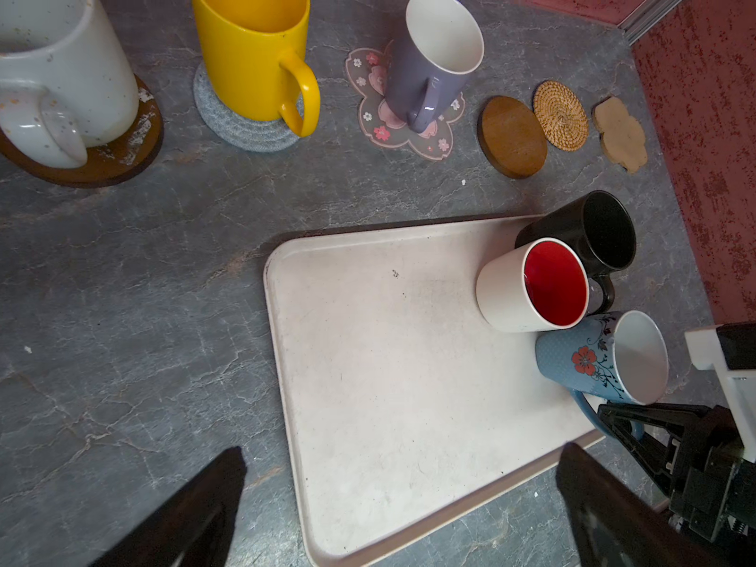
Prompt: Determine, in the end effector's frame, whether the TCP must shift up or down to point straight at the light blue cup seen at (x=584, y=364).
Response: Down

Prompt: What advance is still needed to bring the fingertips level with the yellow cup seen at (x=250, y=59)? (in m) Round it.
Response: 0.22 m

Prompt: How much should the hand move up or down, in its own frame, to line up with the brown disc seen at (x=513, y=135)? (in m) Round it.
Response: Up 0.06 m

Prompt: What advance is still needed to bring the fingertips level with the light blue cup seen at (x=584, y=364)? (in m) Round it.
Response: 0.18 m

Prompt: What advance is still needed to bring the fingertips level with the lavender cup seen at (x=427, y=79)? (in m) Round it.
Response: 0.30 m

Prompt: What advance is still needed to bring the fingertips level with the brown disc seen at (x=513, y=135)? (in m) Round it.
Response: 0.41 m

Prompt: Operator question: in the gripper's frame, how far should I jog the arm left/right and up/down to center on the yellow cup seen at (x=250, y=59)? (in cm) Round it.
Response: Left 11 cm, then up 12 cm

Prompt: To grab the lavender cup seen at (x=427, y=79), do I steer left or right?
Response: Right

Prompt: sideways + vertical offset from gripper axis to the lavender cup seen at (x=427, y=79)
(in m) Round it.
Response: Right 0.03 m, then up 0.11 m

